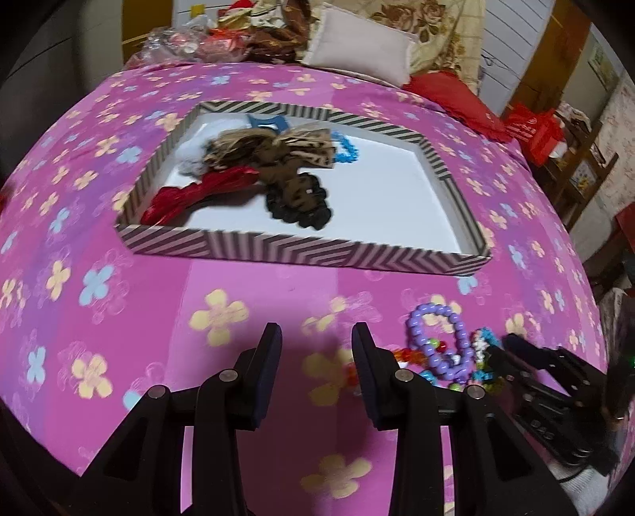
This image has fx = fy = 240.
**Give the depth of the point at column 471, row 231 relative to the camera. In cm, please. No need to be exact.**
That's 22 cm.

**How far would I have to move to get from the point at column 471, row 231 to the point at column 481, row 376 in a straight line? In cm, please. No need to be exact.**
That's roughly 15 cm.

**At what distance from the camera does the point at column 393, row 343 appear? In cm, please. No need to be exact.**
It's about 17 cm away.

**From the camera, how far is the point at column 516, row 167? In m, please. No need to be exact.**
Close to 0.51 m.

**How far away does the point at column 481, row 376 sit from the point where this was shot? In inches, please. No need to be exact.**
Depth: 6 in.

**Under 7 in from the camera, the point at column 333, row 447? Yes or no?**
yes

